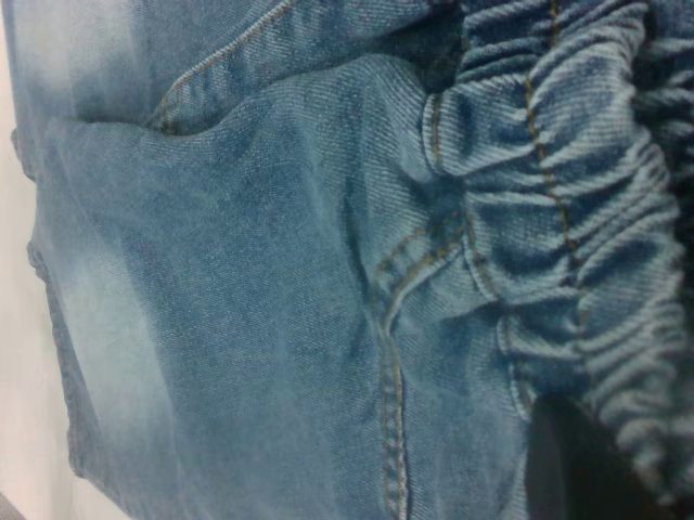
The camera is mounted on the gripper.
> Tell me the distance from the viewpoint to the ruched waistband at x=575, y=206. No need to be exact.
roughly 0.11 meters
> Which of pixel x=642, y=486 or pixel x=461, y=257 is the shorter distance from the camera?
pixel x=642, y=486
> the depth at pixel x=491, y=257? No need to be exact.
roughly 0.12 meters
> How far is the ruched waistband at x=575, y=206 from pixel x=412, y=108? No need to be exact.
roughly 0.04 meters
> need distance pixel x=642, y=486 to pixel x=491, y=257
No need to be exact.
roughly 0.05 meters
